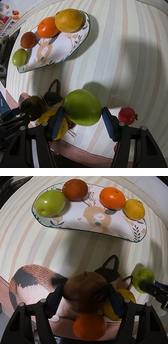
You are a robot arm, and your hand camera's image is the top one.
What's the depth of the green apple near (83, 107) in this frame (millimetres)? Its depth is about 97 mm.
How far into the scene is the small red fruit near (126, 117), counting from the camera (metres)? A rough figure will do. Looks like 0.10 m.
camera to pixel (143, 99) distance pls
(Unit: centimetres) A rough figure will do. 11 cm from the camera.
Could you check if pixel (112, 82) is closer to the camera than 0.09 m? no
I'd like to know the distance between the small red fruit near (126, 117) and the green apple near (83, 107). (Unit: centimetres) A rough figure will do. Straight line: 7 cm.
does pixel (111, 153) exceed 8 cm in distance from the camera yes
